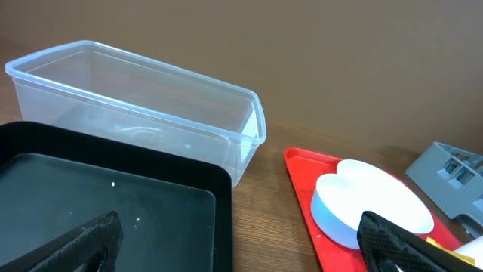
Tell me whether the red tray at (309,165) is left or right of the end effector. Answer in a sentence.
In the photo, the red tray at (309,165) is found to the right of the gripper.
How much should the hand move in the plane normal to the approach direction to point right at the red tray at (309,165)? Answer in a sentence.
To center the red tray at (309,165) on the tool axis, the gripper moves 0.136 m to the right and 0.197 m down.
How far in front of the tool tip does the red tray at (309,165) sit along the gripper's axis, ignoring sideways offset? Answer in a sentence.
To be level with the red tray at (309,165), the gripper must still advance 0.349 m.
